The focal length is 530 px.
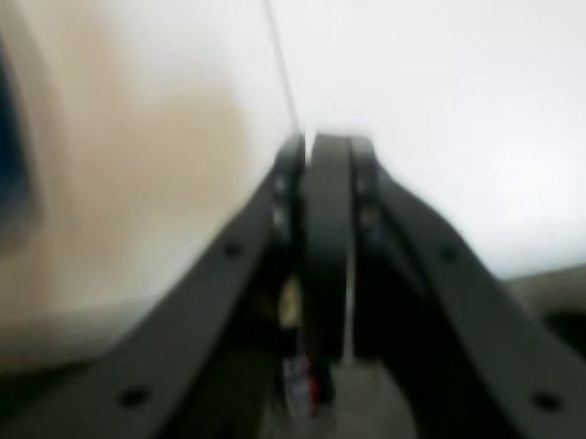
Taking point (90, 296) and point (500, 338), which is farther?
point (90, 296)

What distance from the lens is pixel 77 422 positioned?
0.181 feet

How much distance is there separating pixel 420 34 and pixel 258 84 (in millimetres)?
65

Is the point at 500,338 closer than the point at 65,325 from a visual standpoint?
Yes

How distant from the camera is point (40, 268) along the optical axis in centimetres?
23.7

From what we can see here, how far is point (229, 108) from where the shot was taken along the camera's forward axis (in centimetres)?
21.2

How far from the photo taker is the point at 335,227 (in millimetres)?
88

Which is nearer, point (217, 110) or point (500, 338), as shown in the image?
point (500, 338)

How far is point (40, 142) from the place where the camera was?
0.735 ft

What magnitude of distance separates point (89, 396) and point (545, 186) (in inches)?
7.58

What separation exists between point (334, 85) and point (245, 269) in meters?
0.142

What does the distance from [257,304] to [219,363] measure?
1.6cm

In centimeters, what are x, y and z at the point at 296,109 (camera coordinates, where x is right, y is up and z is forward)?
(0.2, 4.3, 20.8)

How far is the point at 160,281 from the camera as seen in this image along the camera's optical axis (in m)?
0.231

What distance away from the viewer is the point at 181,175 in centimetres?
22.0

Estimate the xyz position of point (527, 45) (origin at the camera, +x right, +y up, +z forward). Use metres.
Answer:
(0.089, 0.066, 0.194)

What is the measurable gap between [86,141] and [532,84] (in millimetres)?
177

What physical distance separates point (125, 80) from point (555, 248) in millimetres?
185

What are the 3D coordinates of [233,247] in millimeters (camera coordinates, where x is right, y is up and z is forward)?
(-9, -4, 85)

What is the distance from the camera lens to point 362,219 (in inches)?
3.58

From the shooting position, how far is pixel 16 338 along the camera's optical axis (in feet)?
0.808
